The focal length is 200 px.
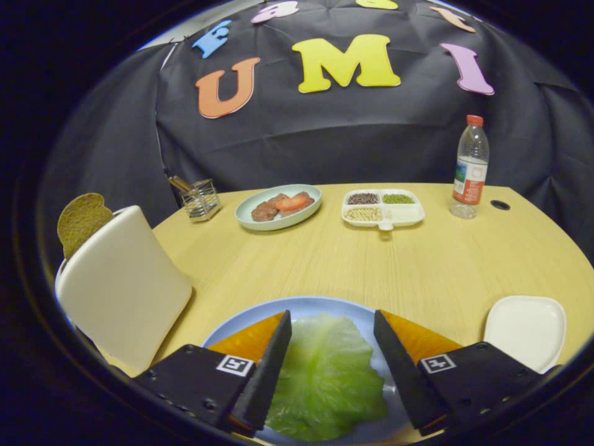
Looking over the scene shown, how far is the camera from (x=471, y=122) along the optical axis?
8.15 inches

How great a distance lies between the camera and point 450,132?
1.535 ft

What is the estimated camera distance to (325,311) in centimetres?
18.0

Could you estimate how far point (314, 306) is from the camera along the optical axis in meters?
0.186

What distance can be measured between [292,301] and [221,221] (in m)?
0.376

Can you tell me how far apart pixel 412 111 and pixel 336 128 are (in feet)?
0.902

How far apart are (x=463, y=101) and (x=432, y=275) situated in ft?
2.360

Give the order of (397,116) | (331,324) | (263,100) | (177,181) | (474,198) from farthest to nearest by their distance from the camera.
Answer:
1. (263,100)
2. (397,116)
3. (177,181)
4. (474,198)
5. (331,324)

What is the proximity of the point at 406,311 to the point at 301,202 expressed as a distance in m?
0.334

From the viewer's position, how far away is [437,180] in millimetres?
578

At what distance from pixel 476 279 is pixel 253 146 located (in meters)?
0.780

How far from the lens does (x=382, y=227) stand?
0.313 m

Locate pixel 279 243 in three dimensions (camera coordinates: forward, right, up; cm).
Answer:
(35.3, -3.1, -4.2)

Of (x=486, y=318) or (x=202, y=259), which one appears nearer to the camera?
(x=486, y=318)

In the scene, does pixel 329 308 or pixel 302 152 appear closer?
pixel 329 308

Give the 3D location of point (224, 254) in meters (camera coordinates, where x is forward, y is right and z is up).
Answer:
(0.351, -0.137, -0.066)

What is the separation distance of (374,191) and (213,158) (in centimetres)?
66.3

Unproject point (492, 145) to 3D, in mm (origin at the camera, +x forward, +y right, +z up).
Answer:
(410, 703, 356)

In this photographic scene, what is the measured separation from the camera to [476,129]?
8.14 inches

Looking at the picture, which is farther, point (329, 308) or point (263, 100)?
point (263, 100)

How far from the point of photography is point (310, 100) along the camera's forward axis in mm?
565

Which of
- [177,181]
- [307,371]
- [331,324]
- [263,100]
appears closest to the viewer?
[307,371]

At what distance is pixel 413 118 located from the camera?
495 mm
